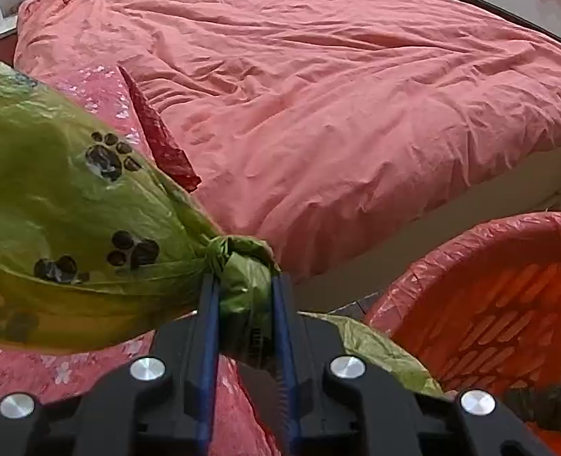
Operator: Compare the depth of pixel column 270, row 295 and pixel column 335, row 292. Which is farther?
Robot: Pixel column 335, row 292
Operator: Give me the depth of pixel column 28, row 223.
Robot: 10.5 centimetres
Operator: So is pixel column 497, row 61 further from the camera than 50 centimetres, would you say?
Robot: Yep
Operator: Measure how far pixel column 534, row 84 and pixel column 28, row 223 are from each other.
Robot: 97.4 centimetres
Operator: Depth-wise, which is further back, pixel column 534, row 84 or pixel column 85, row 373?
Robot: Pixel column 534, row 84
